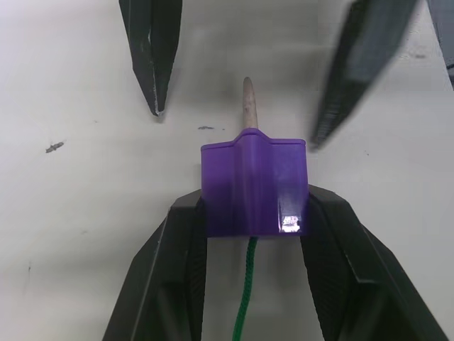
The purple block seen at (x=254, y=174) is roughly 3.2 cm across.
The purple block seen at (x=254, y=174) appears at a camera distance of 7.8 cm.
